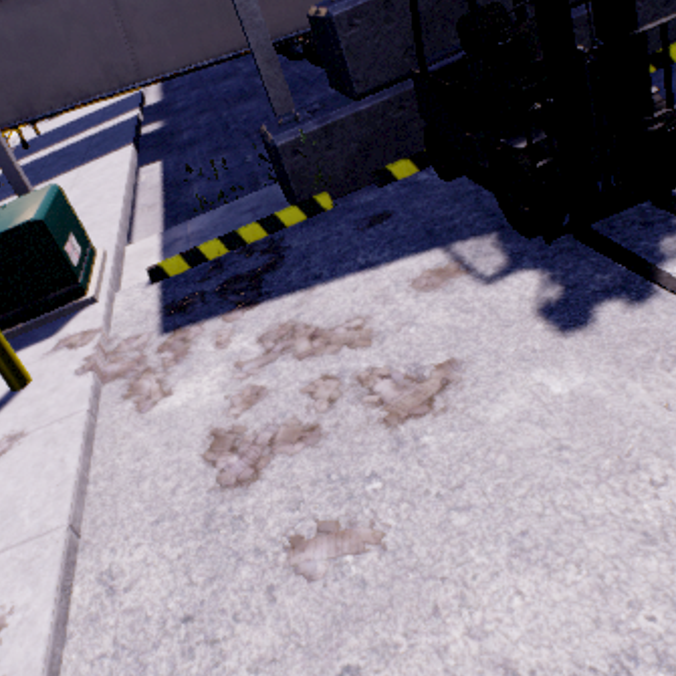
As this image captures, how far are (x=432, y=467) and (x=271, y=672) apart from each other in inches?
51.9

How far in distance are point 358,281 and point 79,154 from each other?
11927 millimetres

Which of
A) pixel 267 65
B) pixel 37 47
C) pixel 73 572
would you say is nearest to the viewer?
pixel 73 572

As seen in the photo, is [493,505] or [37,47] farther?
[37,47]

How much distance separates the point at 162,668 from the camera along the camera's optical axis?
3076 mm

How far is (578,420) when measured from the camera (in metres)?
3.58

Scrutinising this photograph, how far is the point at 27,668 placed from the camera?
3110 mm

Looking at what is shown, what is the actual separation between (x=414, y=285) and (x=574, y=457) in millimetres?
2156

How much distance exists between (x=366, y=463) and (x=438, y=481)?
45cm

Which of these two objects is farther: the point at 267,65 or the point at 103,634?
the point at 267,65

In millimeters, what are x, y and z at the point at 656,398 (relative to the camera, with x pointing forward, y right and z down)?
(3550, 1615, 297)

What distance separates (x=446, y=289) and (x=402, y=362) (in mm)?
872

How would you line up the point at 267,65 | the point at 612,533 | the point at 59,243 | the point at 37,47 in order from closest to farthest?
1. the point at 612,533
2. the point at 59,243
3. the point at 267,65
4. the point at 37,47

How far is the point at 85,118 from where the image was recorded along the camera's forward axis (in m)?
20.2

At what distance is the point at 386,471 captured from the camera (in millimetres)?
3687

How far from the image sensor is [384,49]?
22.2ft

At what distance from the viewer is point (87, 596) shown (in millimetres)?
3574

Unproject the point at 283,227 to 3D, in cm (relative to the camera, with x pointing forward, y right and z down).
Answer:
(707, -63, -125)

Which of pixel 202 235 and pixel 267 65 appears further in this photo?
pixel 202 235

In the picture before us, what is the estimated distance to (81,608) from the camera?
3.52 meters

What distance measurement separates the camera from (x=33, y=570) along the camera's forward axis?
366 centimetres

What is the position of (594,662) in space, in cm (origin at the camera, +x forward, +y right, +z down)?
(260, 93, 120)

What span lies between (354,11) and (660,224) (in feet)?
12.2
